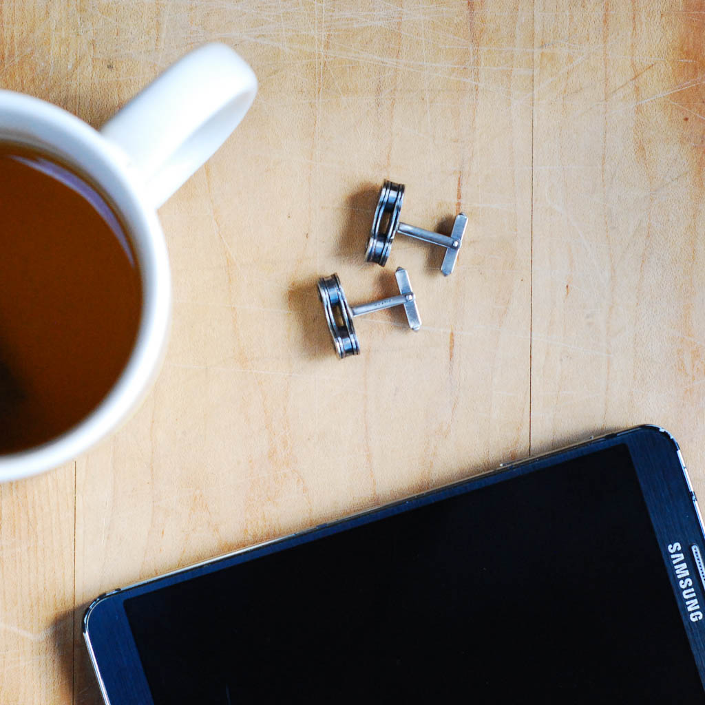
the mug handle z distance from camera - 22.3 cm
